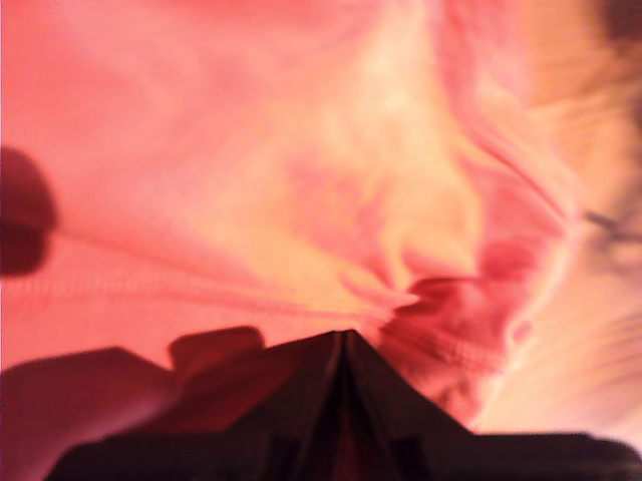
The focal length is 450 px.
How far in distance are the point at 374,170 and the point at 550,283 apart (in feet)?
0.270

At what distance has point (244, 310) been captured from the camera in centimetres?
13.1

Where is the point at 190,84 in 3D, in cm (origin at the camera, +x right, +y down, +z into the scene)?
(-3.8, -4.5, 12.3)

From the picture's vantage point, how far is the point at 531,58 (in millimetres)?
166

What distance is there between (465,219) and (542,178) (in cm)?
3.3

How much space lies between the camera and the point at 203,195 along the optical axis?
0.407 ft

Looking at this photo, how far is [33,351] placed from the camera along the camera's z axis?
11.2 cm

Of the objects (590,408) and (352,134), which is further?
(590,408)

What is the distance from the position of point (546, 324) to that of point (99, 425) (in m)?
0.160

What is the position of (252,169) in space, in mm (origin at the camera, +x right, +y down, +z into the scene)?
(-23, -23, 131)

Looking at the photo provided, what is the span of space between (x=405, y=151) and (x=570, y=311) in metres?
0.100

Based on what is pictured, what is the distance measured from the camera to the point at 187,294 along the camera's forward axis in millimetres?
124

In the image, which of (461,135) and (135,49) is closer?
(135,49)

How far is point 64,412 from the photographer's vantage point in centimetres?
11.5

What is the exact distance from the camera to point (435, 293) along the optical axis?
155 millimetres

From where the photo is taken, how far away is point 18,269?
0.110 meters

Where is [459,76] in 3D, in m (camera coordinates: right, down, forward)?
(0.043, -0.059, 0.155)

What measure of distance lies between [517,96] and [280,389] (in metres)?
0.134

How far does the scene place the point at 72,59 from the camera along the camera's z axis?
11.0 cm

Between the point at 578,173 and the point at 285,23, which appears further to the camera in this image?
the point at 578,173

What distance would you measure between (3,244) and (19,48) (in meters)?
0.046
